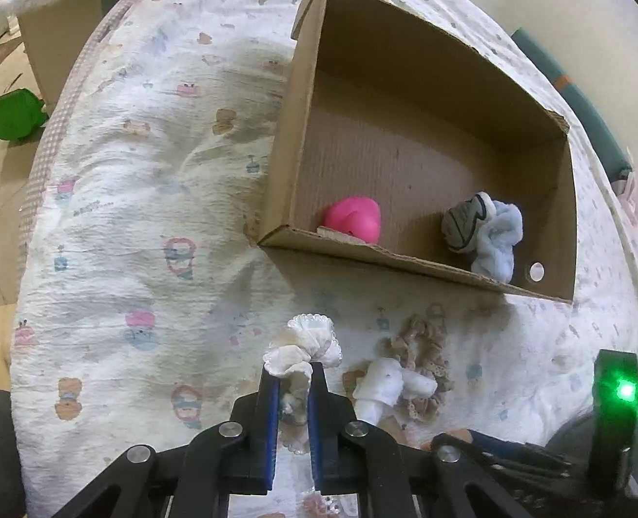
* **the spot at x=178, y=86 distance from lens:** 9.0in
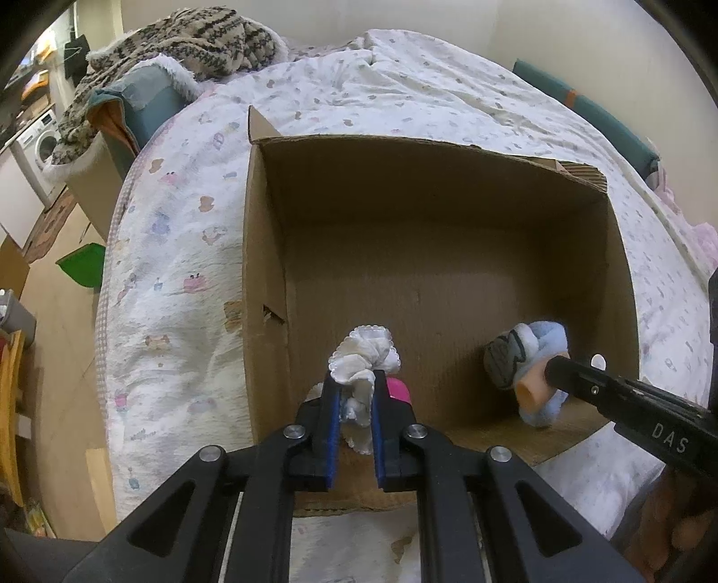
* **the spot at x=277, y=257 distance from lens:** 7.1in
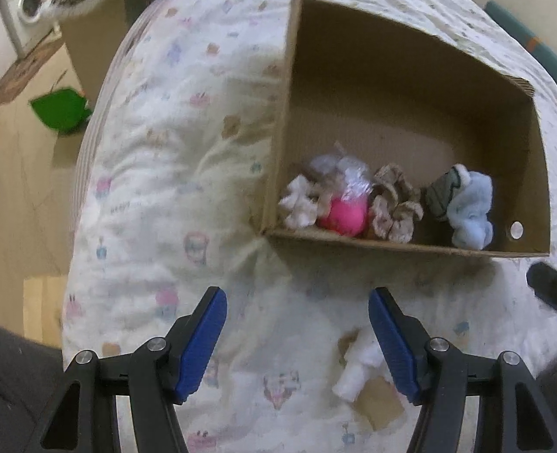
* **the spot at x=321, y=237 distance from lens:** 5.6in
